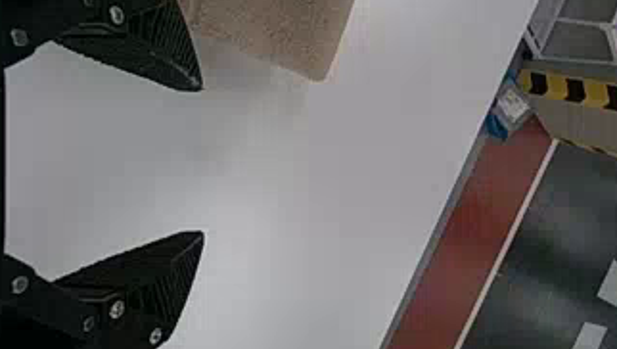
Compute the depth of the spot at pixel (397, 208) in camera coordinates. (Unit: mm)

Approximately 459 mm

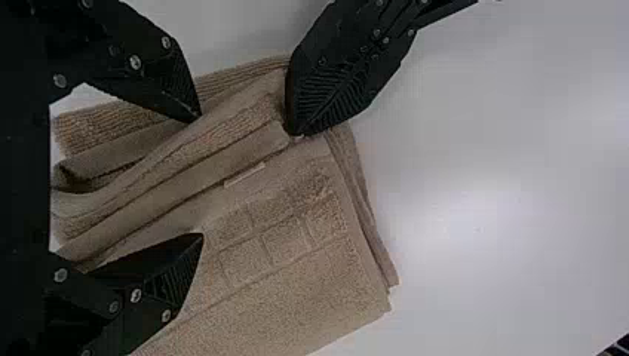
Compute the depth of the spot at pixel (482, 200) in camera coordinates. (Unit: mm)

Approximately 301 mm

